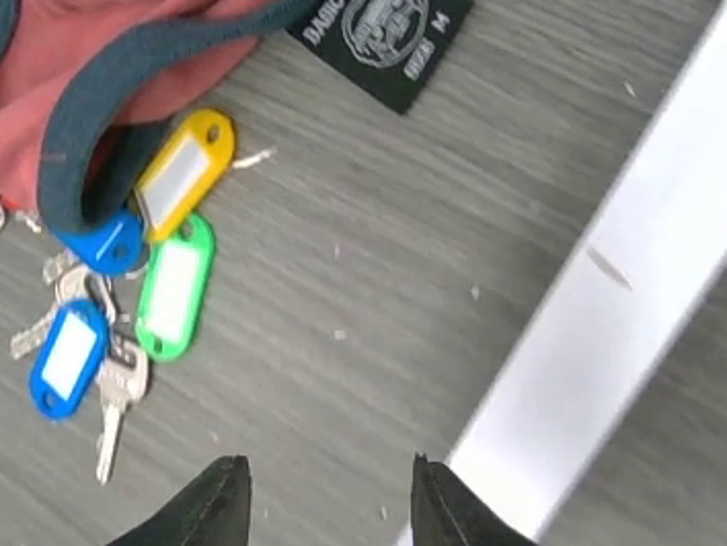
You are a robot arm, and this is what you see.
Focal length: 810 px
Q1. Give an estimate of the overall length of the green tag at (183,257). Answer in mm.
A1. ~47 millimetres.

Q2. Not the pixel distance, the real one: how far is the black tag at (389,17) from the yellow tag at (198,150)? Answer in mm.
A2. ~69 millimetres.

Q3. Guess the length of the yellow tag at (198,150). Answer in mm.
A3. ~41 millimetres.

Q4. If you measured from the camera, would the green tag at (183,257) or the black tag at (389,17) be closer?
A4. The black tag.

